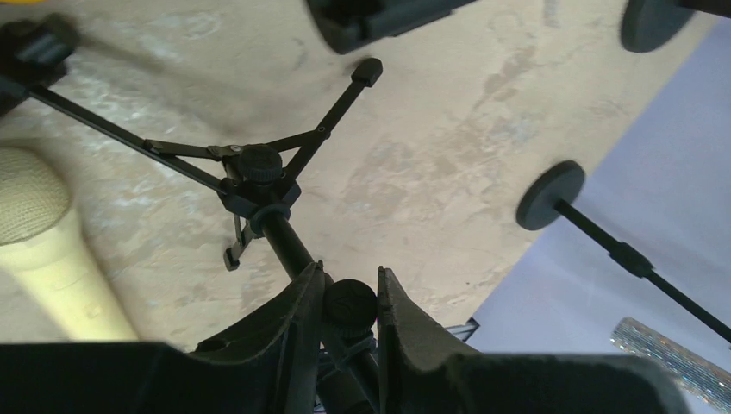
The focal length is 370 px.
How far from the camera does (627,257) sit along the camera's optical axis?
42.5cm

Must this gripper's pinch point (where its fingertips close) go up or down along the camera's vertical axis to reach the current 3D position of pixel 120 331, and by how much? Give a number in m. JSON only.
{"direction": "down", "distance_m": 0.064}

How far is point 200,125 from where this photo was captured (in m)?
0.23

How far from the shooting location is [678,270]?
474 millimetres

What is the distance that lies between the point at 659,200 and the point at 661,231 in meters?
0.04

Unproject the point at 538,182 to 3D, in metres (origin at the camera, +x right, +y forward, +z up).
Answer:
(0.212, 0.469, 0.035)

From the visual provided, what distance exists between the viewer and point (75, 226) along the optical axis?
20.2 cm

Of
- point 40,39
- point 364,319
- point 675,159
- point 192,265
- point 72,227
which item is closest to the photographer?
point 364,319

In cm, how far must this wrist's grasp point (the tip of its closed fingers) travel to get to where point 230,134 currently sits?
14.7

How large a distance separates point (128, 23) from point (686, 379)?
1.815ft

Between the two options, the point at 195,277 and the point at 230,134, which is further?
the point at 195,277

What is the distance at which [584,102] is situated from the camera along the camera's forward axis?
41.3cm

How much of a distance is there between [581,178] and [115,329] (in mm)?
539

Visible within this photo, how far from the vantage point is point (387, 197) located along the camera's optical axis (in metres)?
0.36

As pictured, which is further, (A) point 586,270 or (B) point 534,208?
(A) point 586,270

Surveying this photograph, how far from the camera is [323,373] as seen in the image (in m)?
0.49

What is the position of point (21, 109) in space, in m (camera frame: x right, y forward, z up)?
(-0.175, 0.183, 0.050)

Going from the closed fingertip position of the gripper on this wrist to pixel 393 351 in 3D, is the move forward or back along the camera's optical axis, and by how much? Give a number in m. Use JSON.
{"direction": "back", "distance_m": 0.074}

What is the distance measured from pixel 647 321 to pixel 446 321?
0.28 meters

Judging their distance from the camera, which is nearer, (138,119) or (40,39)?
(40,39)

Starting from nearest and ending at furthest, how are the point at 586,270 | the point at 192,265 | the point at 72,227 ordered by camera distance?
the point at 72,227, the point at 192,265, the point at 586,270

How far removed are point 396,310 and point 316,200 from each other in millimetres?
231

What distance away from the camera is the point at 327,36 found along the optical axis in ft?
0.28

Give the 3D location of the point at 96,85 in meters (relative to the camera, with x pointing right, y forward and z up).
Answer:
(-0.144, 0.192, 0.065)

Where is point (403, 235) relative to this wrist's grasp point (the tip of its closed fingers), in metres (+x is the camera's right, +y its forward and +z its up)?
(0.044, 0.262, -0.004)

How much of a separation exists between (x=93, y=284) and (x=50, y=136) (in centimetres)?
9.2

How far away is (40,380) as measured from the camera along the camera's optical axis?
3.1 centimetres
